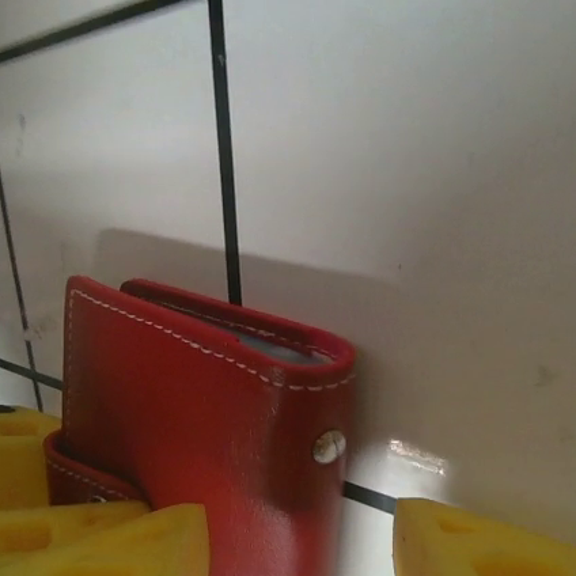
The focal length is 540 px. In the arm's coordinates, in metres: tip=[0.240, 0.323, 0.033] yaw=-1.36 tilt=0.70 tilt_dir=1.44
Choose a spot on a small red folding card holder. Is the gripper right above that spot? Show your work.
Small red folding card holder: pixel (201, 400)
Spot straight below the gripper: (323, 511)
Offset right in the image ≈ -0.025 m
Offset up in the image ≈ 0.019 m
Image right, in the arm's axes = (cos(yaw), sin(yaw)) = (cos(-1.36), sin(-1.36)) = (0.209, -0.978)
Image up, in the arm's axes = (-sin(yaw), cos(yaw)) = (0.978, 0.209)
Move = offset right × image right + offset up × image up = -0.025 × (0.209, -0.978) + 0.019 × (0.978, 0.209) = (0.013, 0.028) m
New position = tip + move = (0.240, 0.323) + (0.013, 0.028) = (0.253, 0.351) m
Distance to move = √(0.013² + 0.028²) = 0.031 m
Lined up (within 0.02 m)? 0.031 ≥ 0.02, so no
